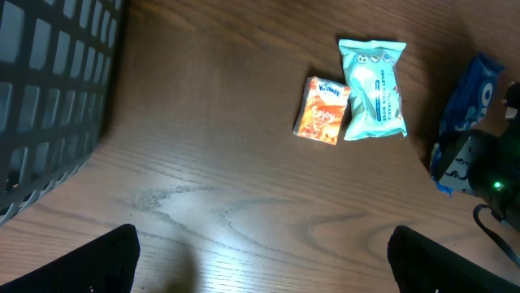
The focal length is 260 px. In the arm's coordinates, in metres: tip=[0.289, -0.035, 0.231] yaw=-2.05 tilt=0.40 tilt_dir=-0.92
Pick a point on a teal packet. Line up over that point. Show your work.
Teal packet: pixel (370, 57)
Going straight down, the gripper lands at: (226, 154)
Error right in the image ≈ 0.167 m
Error up in the image ≈ 0.119 m
Image right, in the arm's axes = (cos(yaw), sin(yaw)) = (cos(-2.05), sin(-2.05)) = (-0.461, -0.887)
Image up, in the arm's axes = (-sin(yaw), cos(yaw)) = (0.887, -0.461)
Move = error right × image right + error up × image up = 0.167 × (-0.461, -0.887) + 0.119 × (0.887, -0.461) = (0.029, -0.203) m
Target = tip + move = (0.289, -0.035) + (0.029, -0.203) = (0.318, -0.238) m
Distance to move = √(0.029² + (-0.203)²) = 0.205 m
Lined up already (within 0.02 m)? 0.205 ≥ 0.02, so no
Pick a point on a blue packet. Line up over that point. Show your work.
Blue packet: pixel (472, 94)
Going straight down, the gripper lands at: (226, 154)
Error right in the image ≈ 0.310 m
Error up in the image ≈ 0.081 m
Image right, in the arm's axes = (cos(yaw), sin(yaw)) = (cos(-2.05), sin(-2.05)) = (-0.461, -0.887)
Image up, in the arm's axes = (-sin(yaw), cos(yaw)) = (0.887, -0.461)
Move = error right × image right + error up × image up = 0.310 × (-0.461, -0.887) + 0.081 × (0.887, -0.461) = (-0.071, -0.312) m
Target = tip + move = (0.289, -0.035) + (-0.071, -0.312) = (0.218, -0.347) m
Distance to move = √((-0.071)² + (-0.312)²) = 0.320 m
Lined up already (within 0.02 m)? 0.320 ≥ 0.02, so no
